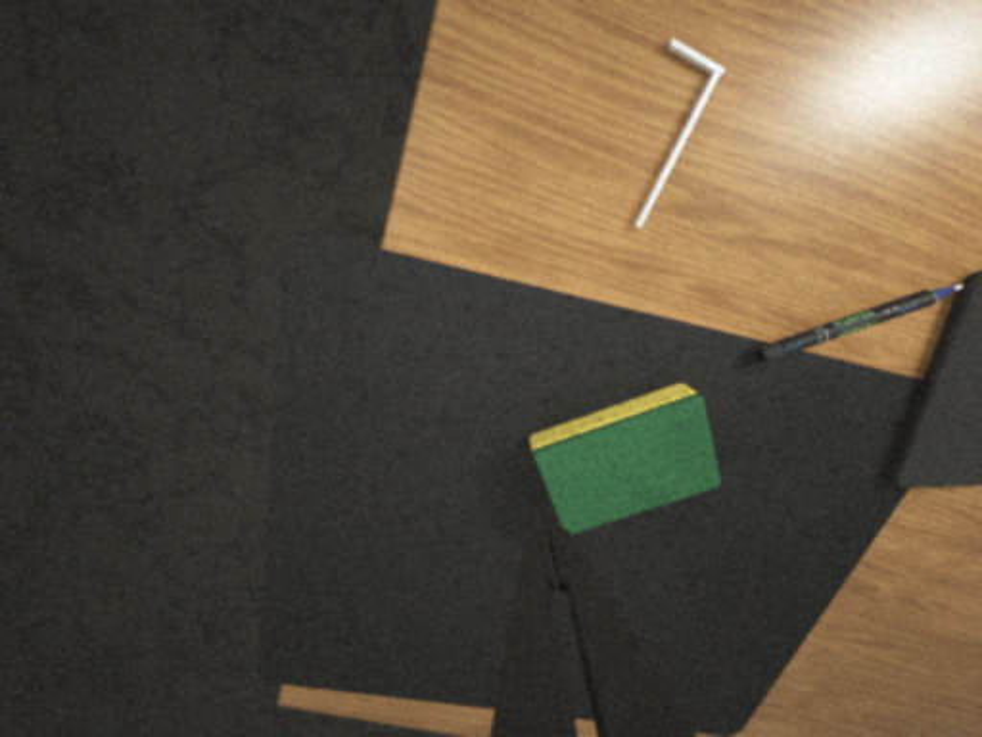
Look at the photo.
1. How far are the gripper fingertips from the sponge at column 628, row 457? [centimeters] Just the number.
14.9
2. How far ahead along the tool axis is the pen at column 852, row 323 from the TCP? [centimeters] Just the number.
13.8
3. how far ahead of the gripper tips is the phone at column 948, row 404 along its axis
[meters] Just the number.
0.144
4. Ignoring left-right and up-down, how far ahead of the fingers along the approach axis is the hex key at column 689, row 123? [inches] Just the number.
5.5
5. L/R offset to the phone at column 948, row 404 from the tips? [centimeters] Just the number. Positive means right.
29.5
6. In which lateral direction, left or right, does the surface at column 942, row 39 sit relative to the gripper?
right
